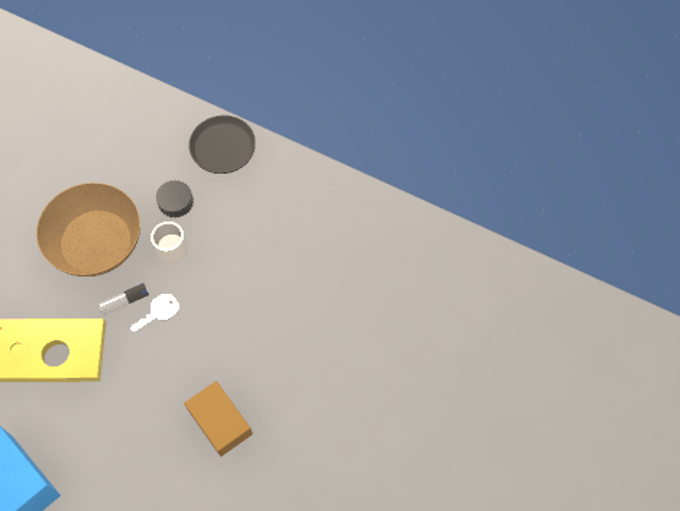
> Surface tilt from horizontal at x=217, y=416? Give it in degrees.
About 0 deg.
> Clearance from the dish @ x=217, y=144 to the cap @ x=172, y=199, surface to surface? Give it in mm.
About 26 mm.
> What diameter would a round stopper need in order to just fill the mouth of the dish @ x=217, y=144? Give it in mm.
About 71 mm.
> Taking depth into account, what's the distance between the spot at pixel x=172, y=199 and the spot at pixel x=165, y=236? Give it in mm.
About 42 mm.
